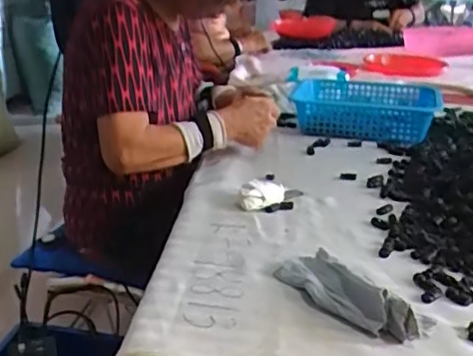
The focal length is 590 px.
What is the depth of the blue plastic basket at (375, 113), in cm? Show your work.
Edge pixels: (289, 97), (442, 107)
Real size: about 33.2 cm
Size in the image = sqrt((442 - 289)^2 + (107 - 97)^2) = 153 px
Distance = focal length * real size / size in the image = 590 * 33.2 / 153 = 128.0 cm
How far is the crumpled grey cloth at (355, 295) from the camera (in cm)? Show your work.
Edge pixels: (291, 259), (417, 338)
Real size: about 16.1 cm
Size in the image = sqrt((417 - 291)^2 + (338 - 259)^2) = 149 px
Distance = focal length * real size / size in the image = 590 * 16.1 / 149 = 63.8 cm
